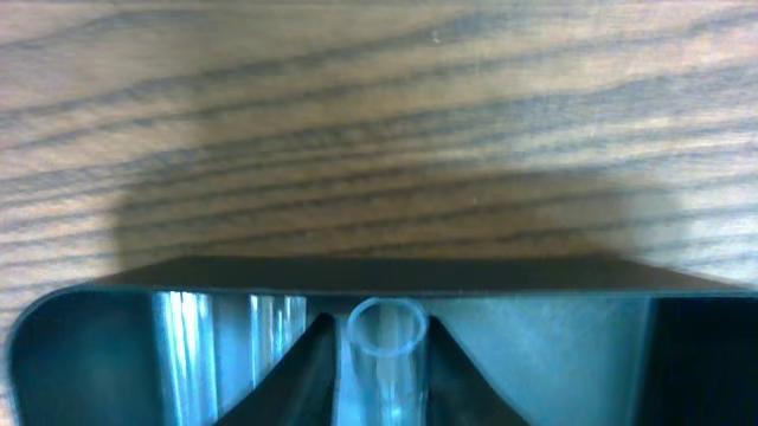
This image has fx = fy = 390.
how far to the tray at column 355, row 275 from the fingertips
A rough figure will do.
=> About 16 mm.
